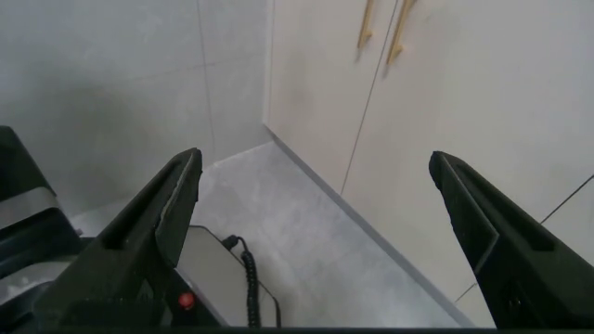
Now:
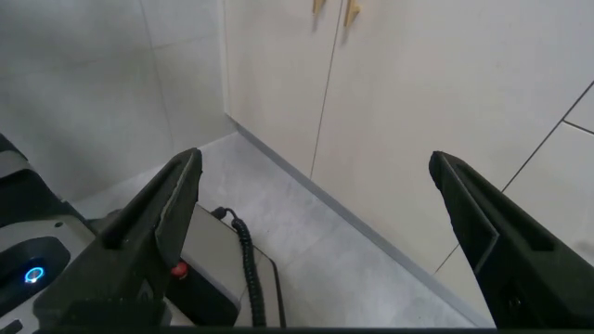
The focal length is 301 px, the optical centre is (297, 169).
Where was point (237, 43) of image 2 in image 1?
[281, 62]
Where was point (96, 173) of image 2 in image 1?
[145, 173]
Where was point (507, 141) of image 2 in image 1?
[537, 187]
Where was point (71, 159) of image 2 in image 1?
[126, 159]
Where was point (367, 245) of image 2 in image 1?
[390, 264]
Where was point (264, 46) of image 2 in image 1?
[307, 69]
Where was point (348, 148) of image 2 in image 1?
[380, 173]
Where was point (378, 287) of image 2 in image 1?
[398, 306]
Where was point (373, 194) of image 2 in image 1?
[401, 218]
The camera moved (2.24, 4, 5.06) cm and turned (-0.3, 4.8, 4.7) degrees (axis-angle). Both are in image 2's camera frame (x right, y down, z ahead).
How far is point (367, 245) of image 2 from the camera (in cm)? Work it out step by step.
Same point in image 1: (390, 264)
Lens distortion: small
Without the rotation = (390, 264) rotated by (0.3, -4.8, -4.7) degrees = (370, 253)
Disparity in y = 253 - 245 = 8 px, too small to triangulate
Depth by eye ~ 86.3 cm
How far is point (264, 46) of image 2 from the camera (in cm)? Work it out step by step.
Same point in image 1: (307, 69)
Lens distortion: small
Without the rotation = (307, 69) rotated by (0.3, -4.8, -4.7) degrees = (273, 68)
Disparity in y = 68 - 46 = 22 px
Pixels from centre = 68 - 169 = -101 px
Depth = (focal length * move down - pixels from centre * move ahead) / disparity = (301 * 4 - (-101) * 5.06) / 22 = (1204 - (-511.06)) / 22 = 1715.06 / 22 = 78.0 cm
